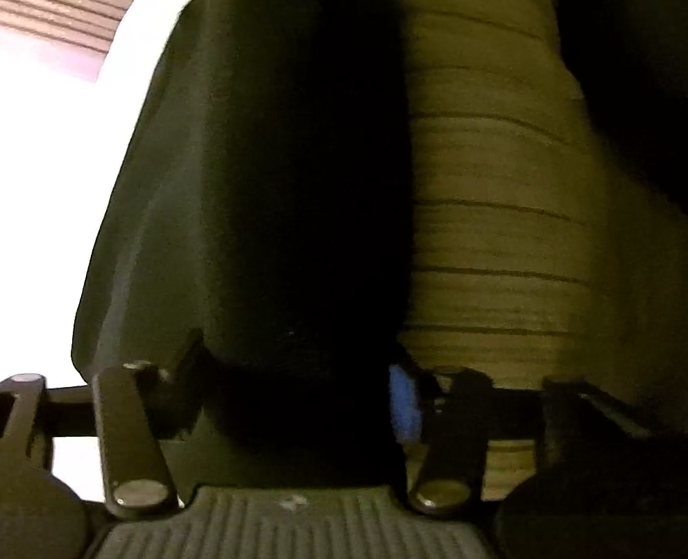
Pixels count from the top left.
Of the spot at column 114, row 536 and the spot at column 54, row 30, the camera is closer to the spot at column 114, row 536.
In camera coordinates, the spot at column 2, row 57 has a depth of 1.7 meters.
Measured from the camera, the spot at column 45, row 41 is 1.8 meters away.
